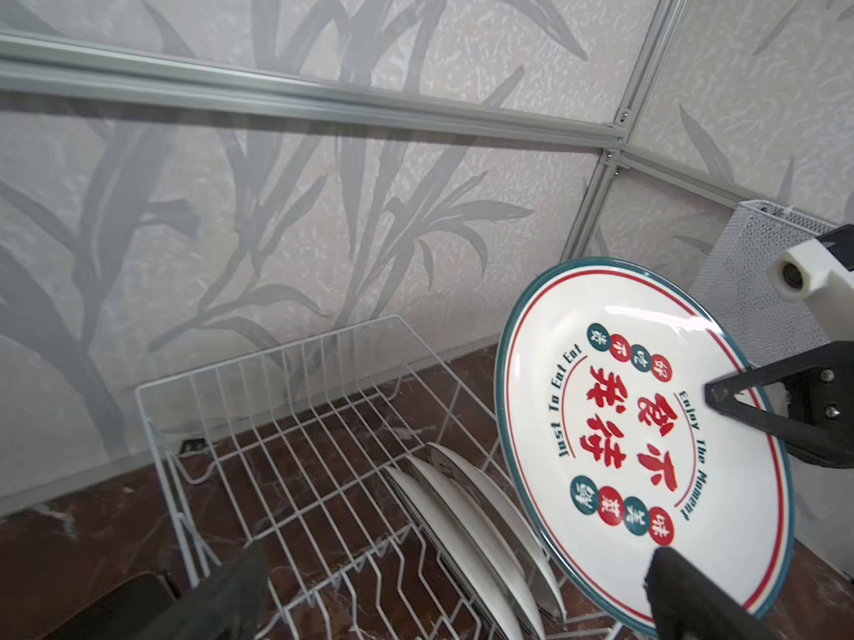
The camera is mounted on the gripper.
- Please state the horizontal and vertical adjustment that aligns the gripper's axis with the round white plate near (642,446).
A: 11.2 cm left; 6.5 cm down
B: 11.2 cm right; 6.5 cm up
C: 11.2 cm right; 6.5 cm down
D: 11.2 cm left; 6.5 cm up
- C
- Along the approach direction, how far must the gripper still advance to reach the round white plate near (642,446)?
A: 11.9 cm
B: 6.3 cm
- A
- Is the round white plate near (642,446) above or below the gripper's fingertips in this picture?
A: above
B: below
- A
